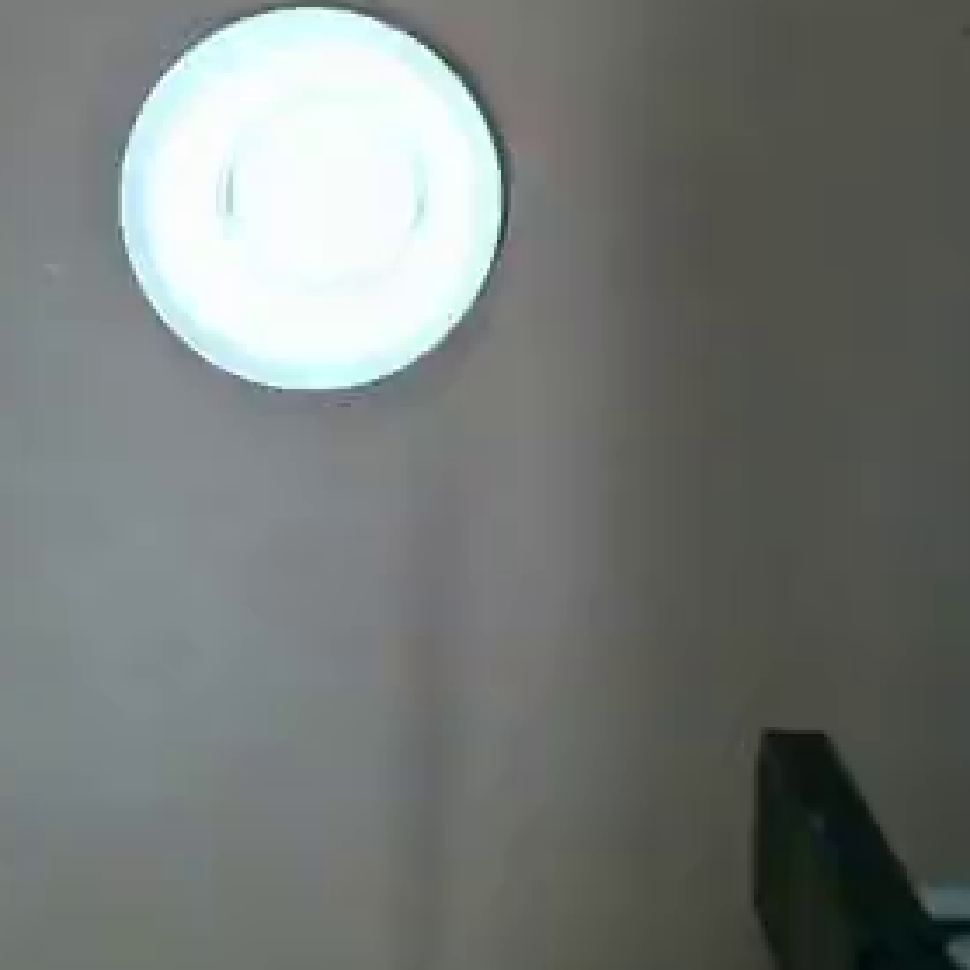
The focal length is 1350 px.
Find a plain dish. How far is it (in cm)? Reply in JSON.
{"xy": [314, 199], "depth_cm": 67.3}
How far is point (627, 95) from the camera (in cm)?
67.7
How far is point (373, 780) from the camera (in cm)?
69.5
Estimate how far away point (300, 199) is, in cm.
67.3
